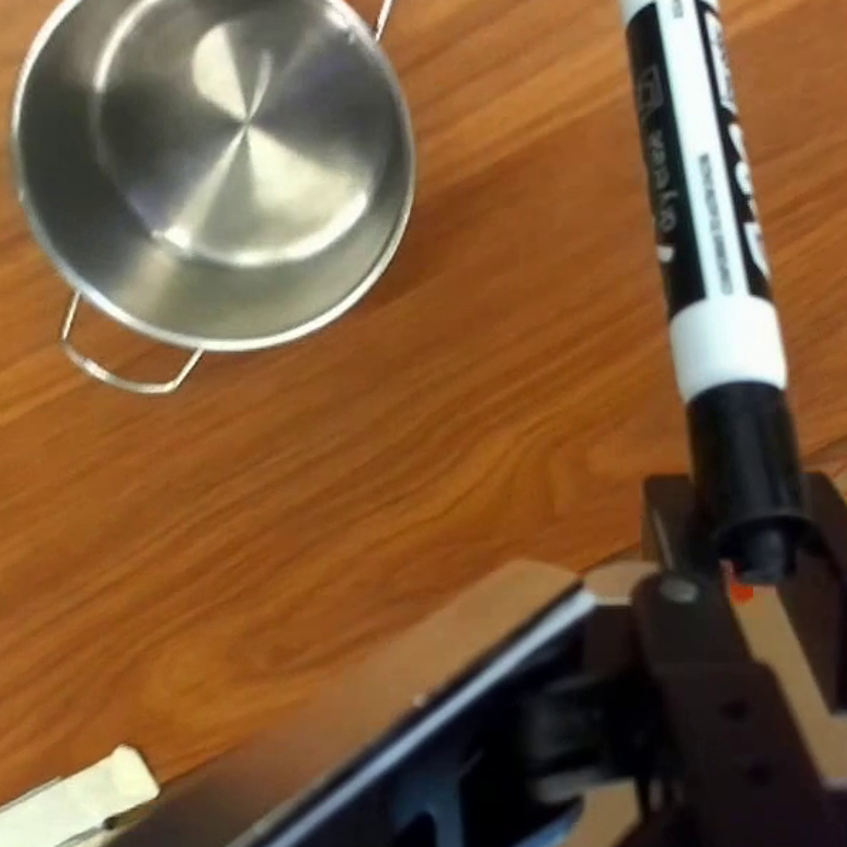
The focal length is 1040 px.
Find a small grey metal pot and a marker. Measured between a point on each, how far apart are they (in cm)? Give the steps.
Small grey metal pot: at (212, 123), depth: about 31.7 cm
Marker: at (701, 187), depth: about 17.3 cm
Difference across the image: about 14.1 cm
Depth difference = 31.7 - 17.3 = 14.4 cm
Distance = sqrt(difference across the image^2 + depth difference^2) = sqrt(14.1^2 + 14.4^2) = 20.2 cm
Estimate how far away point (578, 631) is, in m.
0.117
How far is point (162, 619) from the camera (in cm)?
38.4
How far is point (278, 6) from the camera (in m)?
0.305
